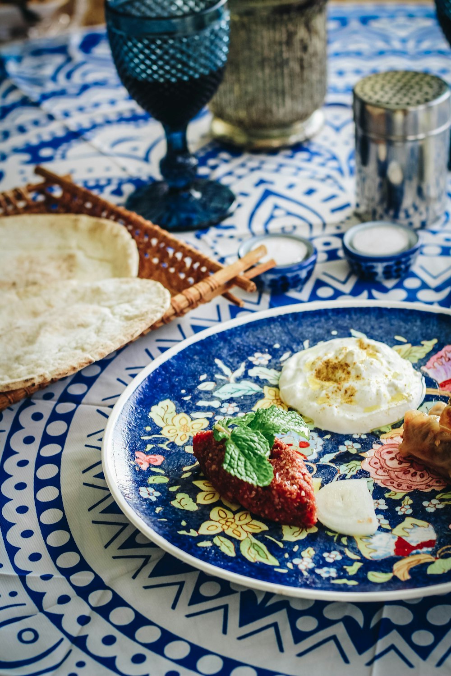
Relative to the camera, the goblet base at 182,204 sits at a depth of 0.789 m.
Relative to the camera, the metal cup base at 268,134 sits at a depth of 0.867 m.
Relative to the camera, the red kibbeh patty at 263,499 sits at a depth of 0.508 m.
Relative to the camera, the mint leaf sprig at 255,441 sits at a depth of 0.515 m.
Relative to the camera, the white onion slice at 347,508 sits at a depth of 0.512 m.
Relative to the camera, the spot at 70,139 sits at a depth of 0.919 m.
